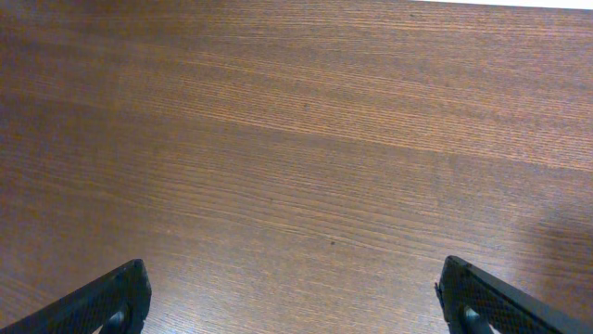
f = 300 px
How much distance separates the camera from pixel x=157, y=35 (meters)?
Maybe 0.35 m.
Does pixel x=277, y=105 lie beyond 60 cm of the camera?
no
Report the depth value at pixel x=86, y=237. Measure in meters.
Approximately 0.35 m.
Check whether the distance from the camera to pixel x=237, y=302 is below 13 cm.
no
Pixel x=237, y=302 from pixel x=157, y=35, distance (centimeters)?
They're about 31 cm apart.
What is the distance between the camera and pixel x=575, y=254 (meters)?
It's about 0.27 m away.
